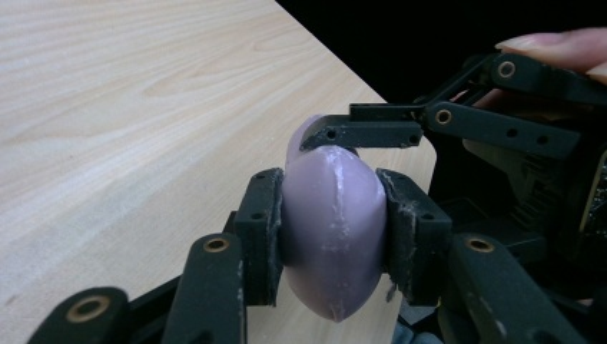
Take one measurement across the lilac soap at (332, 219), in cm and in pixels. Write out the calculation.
Real size ≈ 2.8 cm
Edge pixels: (282, 216), (383, 222)
Apparent size = √((383 - 282)² + (222 - 216)²) = 101 px
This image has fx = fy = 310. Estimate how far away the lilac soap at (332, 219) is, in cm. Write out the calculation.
Depth = focal length × real size / apparent size = 310 × 2.8 / 101 = 8.6 cm
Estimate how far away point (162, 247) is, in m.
0.182
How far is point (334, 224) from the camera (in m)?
0.077
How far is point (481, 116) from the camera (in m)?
0.102
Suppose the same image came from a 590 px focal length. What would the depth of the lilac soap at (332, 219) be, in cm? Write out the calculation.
Depth = focal length × real size / apparent size = 590 × 2.8 / 101 = 16.4 cm
